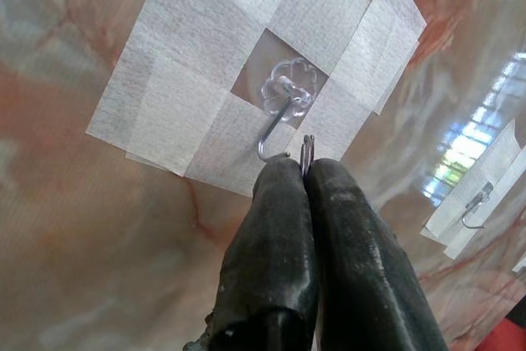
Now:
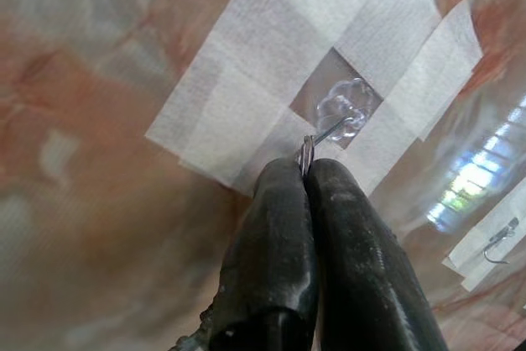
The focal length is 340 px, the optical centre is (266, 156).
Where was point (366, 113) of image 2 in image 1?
[312, 92]
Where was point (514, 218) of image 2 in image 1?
[488, 183]
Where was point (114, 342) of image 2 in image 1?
[91, 338]
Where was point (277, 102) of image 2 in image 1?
[218, 87]
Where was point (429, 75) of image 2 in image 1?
[373, 48]
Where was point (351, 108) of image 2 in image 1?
[296, 88]
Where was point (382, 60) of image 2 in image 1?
[321, 37]
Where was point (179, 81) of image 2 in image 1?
[111, 75]
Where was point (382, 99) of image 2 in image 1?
[327, 76]
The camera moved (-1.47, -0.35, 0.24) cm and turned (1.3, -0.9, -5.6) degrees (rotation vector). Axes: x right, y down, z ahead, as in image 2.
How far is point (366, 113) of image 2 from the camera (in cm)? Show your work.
In image 1: (312, 92)
Lens distortion: small
With the camera's turn undone = (312, 92) rotated by (-1.3, 0.9, 5.6) degrees = (323, 105)
Disparity in x = 323 − 366 = -43 px
Pixels from centre = 323 − 266 = 57 px
Depth = (focal length × move right − pixels from centre × move ahead) / disparity = (340 × (-1.47) − 57 × 0.24) / (-43) = (-499.8 − 13.68) / (-43) = -513.48 / (-43) = 11.9 cm
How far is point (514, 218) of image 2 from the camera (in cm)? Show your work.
In image 1: (488, 183)
Lens distortion: small
With the camera's turn undone = (488, 183) rotated by (-1.3, 0.9, 5.6) degrees = (492, 213)
Disparity in x = 492 − 514 = -22 px
Pixels from centre = 492 − 266 = 226 px
Depth = (focal length × move right − pixels from centre × move ahead) / disparity = (340 × (-1.47) − 226 × 0.24) / (-22) = (-499.8 − 54.24) / (-22) = -554.04 / (-22) = 25.2 cm
